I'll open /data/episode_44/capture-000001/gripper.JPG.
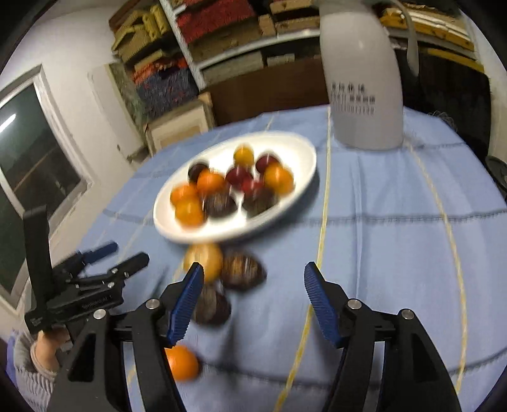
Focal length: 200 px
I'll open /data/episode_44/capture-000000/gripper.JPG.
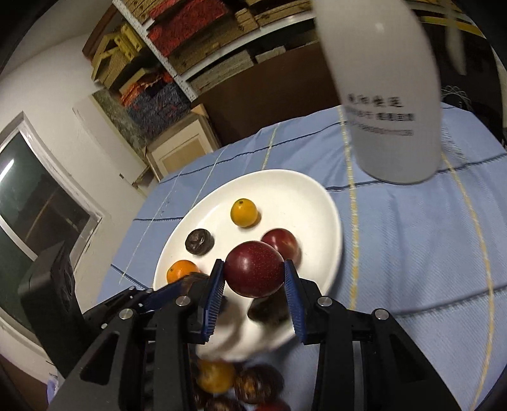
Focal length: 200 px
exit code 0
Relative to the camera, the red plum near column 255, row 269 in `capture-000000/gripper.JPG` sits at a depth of 10.7 cm.
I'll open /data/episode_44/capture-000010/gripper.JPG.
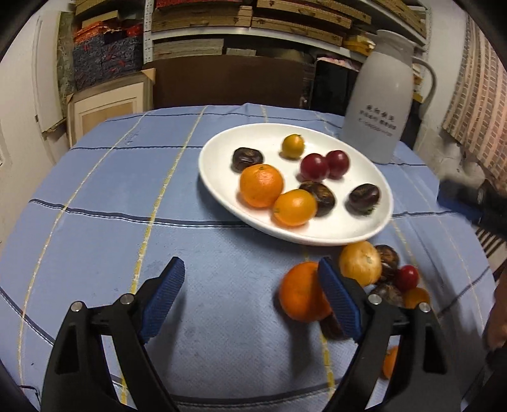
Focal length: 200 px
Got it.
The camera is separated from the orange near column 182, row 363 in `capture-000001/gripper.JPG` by 11.3 cm.
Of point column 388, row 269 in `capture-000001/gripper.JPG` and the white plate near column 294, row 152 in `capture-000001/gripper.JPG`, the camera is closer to point column 388, row 269 in `capture-000001/gripper.JPG`.
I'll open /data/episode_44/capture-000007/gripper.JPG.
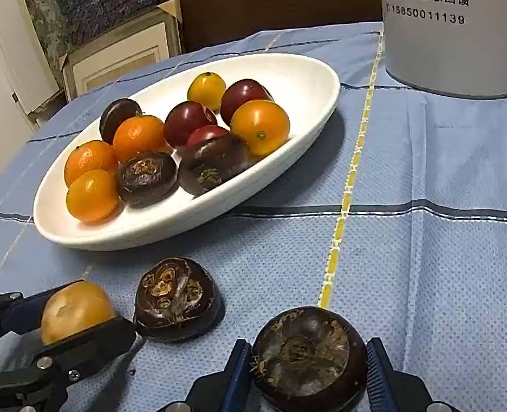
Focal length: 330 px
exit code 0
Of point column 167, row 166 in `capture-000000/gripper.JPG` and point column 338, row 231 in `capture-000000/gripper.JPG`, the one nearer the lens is point column 338, row 231 in `capture-000000/gripper.JPG`.
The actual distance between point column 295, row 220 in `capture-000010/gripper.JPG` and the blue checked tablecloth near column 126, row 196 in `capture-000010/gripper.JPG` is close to 20.5 cm.
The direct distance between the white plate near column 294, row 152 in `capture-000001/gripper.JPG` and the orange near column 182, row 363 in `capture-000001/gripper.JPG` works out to 30.4 cm.
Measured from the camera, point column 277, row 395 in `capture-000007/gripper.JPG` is 9.8 cm away.
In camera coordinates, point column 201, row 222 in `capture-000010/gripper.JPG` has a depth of 19.8 cm.
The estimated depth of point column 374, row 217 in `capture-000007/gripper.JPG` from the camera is 16.5 cm.
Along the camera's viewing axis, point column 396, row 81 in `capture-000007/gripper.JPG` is 28.2 cm out.
